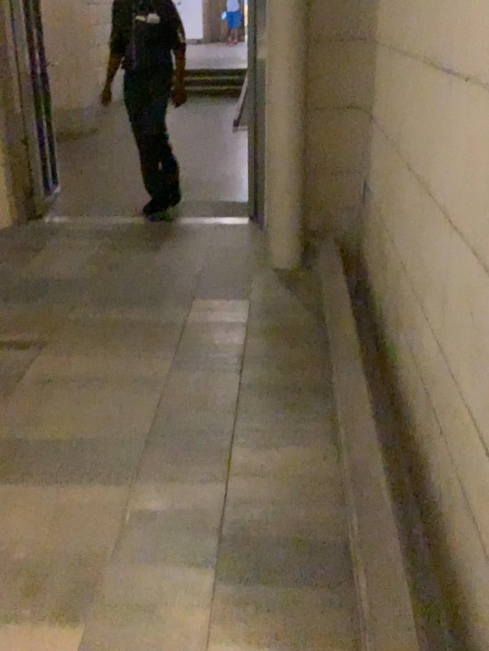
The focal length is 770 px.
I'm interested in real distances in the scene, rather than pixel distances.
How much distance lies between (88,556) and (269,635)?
0.57 metres

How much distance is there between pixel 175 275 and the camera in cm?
437

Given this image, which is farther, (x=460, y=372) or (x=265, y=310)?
(x=265, y=310)

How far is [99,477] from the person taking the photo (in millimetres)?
2545

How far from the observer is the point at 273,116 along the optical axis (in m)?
4.12

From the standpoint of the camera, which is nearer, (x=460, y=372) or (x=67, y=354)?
(x=460, y=372)

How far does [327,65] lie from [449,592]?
11.3 feet

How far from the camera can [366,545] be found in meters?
2.20

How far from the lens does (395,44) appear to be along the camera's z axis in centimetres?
313

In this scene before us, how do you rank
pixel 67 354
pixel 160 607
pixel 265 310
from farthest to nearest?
pixel 265 310, pixel 67 354, pixel 160 607

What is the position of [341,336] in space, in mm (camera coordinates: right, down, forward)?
(428, 46, 3441)

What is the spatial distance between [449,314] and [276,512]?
2.56 ft

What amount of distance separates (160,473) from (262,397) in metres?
0.63

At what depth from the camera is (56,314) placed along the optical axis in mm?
3847

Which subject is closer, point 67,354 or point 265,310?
point 67,354

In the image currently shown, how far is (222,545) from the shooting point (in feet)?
7.31

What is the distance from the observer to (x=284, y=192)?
14.0 feet

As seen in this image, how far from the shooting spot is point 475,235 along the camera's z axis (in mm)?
1890

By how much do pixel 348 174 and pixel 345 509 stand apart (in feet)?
8.94

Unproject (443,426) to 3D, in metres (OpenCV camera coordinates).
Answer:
(0.58, 0.29, 2.29)

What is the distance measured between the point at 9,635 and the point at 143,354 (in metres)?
1.65

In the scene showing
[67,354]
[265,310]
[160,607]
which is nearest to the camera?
[160,607]

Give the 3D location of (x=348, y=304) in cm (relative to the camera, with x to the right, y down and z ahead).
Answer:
(52, -11, 388)
